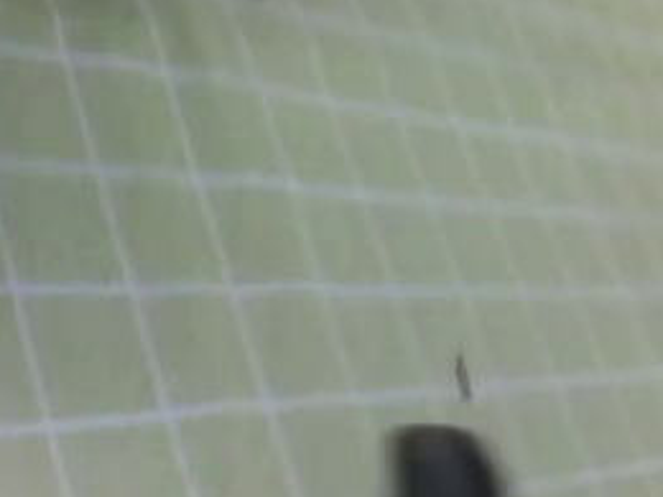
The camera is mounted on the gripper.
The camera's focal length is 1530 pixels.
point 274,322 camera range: 0.567 metres
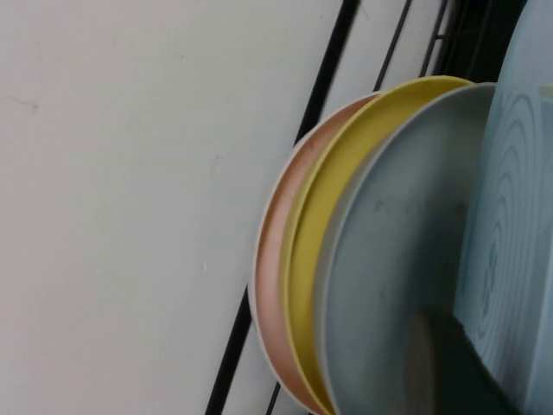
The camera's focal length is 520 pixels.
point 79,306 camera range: 0.294 metres
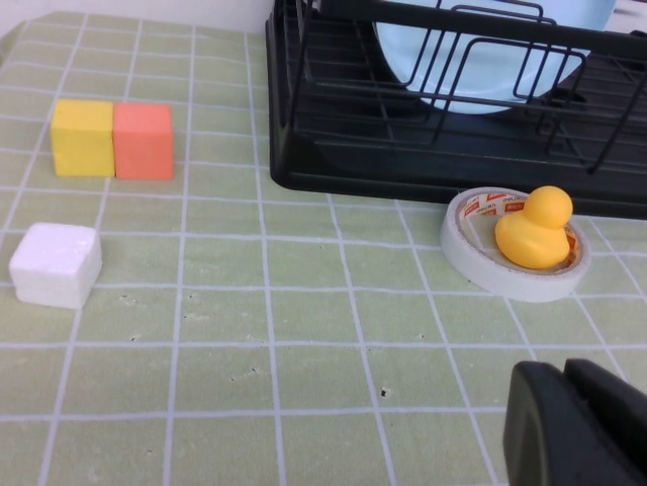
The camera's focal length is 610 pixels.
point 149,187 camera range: 0.427 metres
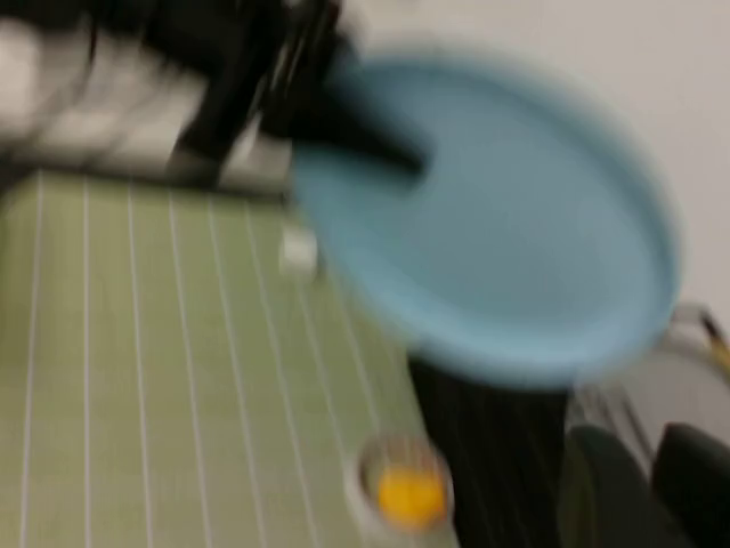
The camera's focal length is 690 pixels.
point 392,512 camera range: 0.541 metres
